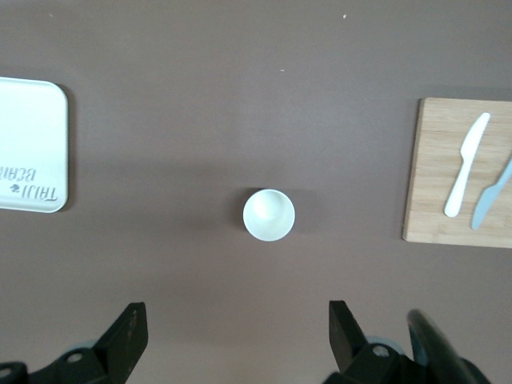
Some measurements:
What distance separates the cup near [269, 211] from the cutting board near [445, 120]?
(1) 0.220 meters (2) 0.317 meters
2
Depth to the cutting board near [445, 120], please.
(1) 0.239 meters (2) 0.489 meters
2
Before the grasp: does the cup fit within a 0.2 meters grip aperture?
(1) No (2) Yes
2
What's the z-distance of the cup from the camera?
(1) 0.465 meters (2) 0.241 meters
1
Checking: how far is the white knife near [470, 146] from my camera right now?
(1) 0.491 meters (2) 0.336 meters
1
